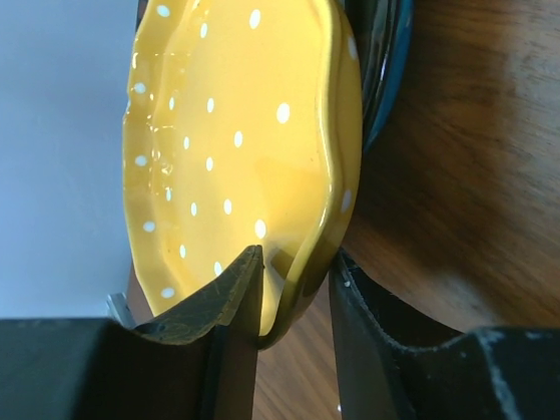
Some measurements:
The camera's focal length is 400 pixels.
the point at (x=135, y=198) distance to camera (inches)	9.9
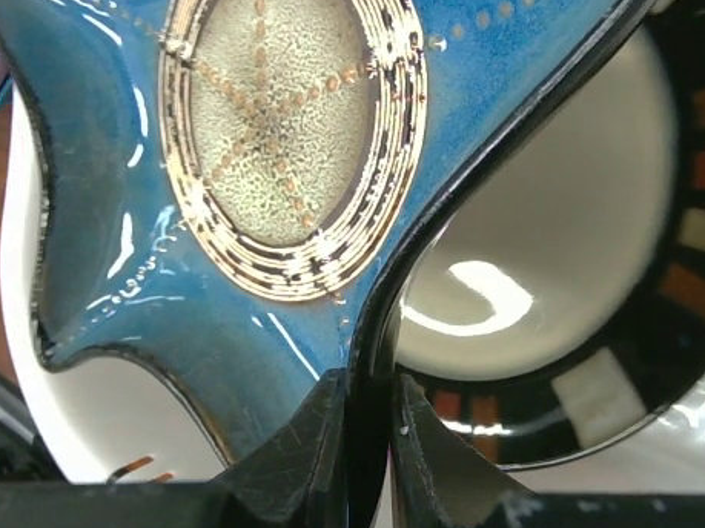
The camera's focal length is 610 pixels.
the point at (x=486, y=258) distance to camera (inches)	9.0
